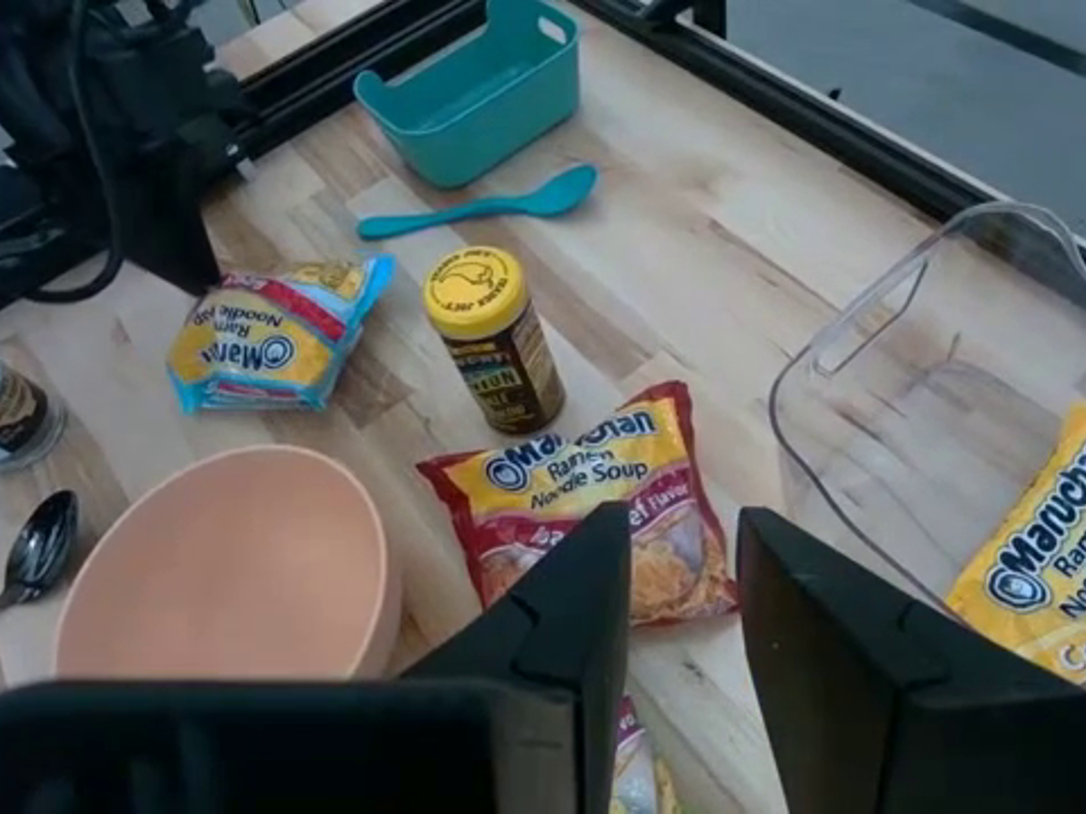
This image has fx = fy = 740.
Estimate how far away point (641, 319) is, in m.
0.46
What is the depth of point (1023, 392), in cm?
39.6
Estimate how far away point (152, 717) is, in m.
0.03
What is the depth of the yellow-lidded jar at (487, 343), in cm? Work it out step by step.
Physical size ≈ 4.5 cm
Edge pixels: (452, 356), (540, 325)
Size in pixels = √((540 − 452)² + (356 − 325)²) = 93 px
Depth = focal length × physical size ÷ size in pixels = 740 × 4.5 ÷ 93 = 35.8 cm
